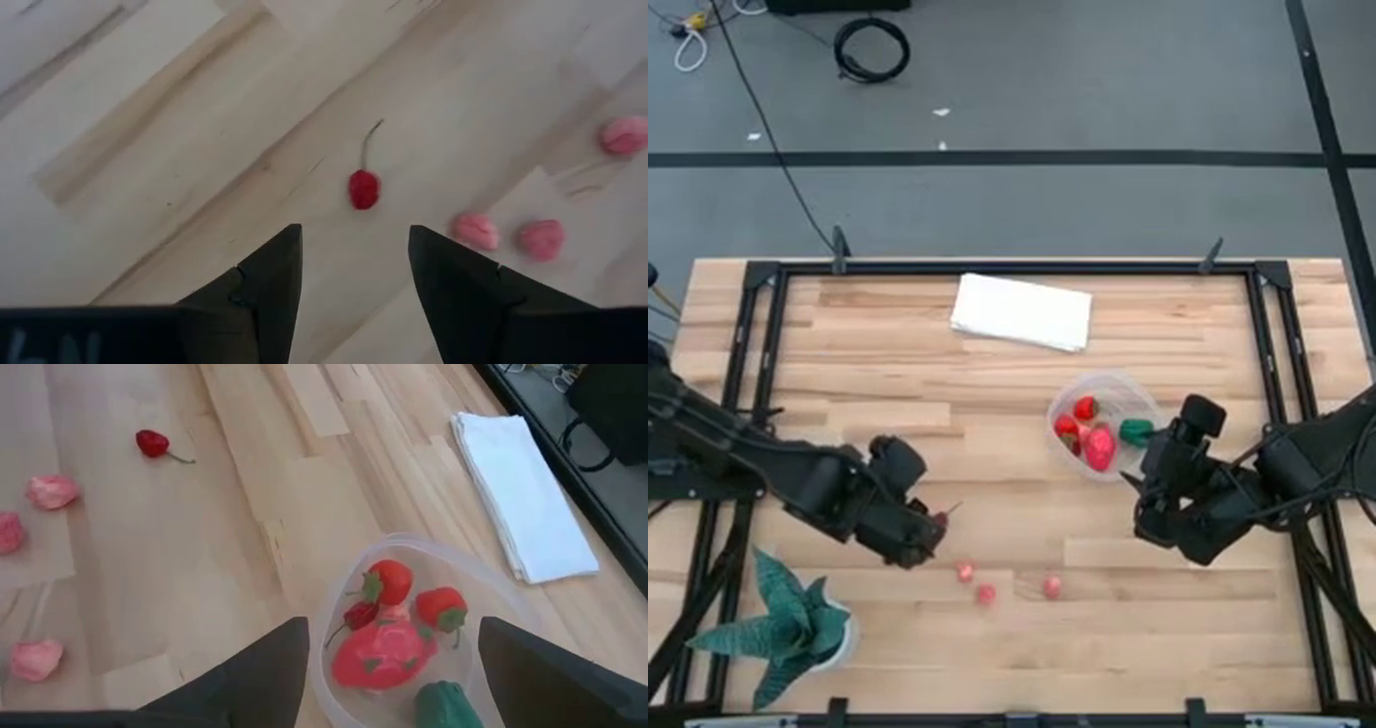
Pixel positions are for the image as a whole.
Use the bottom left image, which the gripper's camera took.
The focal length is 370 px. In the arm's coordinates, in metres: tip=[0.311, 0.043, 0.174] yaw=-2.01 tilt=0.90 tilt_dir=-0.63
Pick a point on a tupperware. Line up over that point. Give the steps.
Tupperware: at (396, 721)
Going straight down, the gripper lands at: (318, 714)
Gap right in the image ≈ 0.059 m
Gap up in the image ≈ -0.003 m
Image right, in the arm's axes = (cos(yaw), sin(yaw)) = (cos(-2.01), sin(-2.01)) = (-0.425, -0.905)
Image up, in the arm's axes = (-sin(yaw), cos(yaw)) = (0.905, -0.425)
Move = gap right * image right + gap up * image up = 0.059 * (-0.425, -0.905) + (-0.003) * (0.905, -0.425) = (-0.028, -0.052) m
Target = tip + move = (0.311, 0.043) + (-0.028, -0.052) = (0.283, -0.009) m
Length of the move = sqrt((-0.028)^2 + (-0.052)^2) = 0.059 m
Lined up before the move (within 0.02 m)? 0.059 >= 0.02, so no
